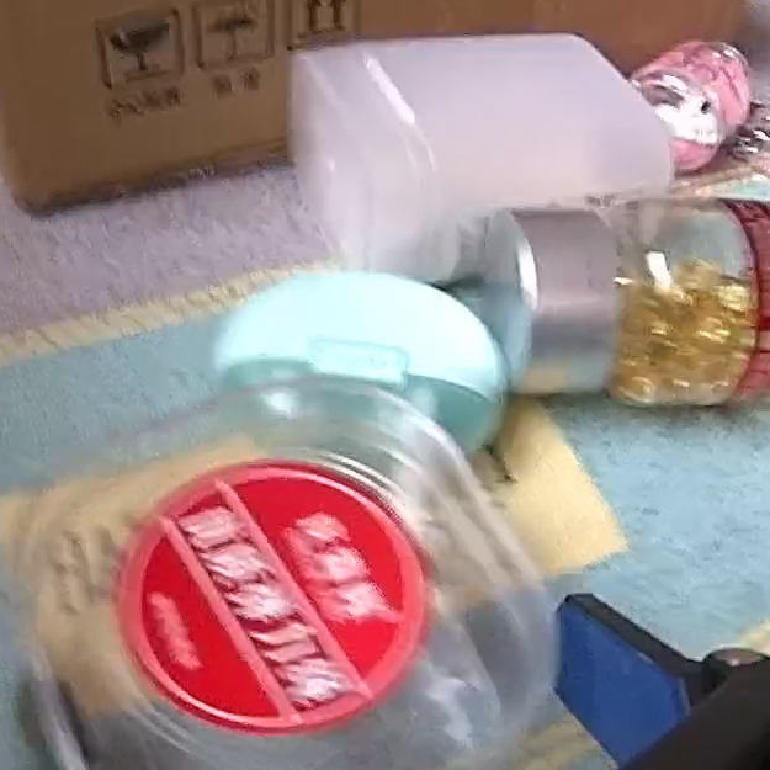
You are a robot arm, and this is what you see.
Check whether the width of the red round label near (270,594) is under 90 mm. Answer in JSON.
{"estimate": true}
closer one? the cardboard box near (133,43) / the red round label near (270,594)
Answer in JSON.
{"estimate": "red round label"}
